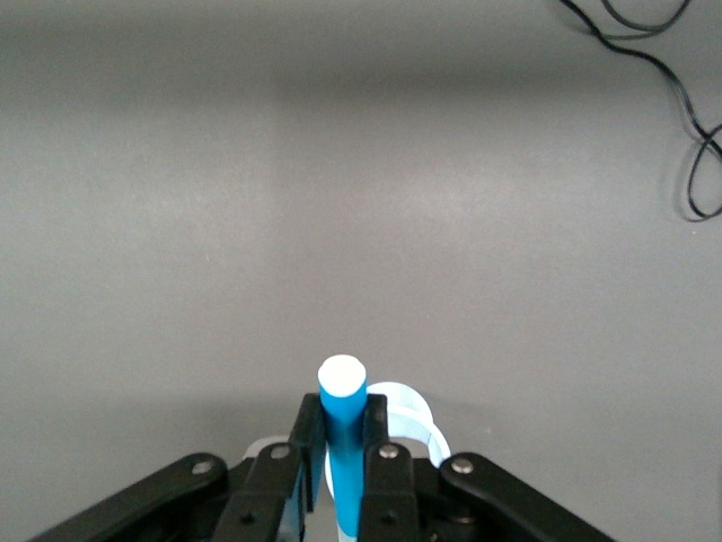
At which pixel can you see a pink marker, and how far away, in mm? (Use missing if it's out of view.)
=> missing
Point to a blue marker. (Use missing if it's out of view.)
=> (341,434)
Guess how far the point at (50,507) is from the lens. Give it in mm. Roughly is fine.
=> 413 millimetres
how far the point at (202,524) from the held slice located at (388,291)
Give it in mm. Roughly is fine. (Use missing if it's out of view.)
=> missing
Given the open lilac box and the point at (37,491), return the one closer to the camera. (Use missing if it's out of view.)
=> missing
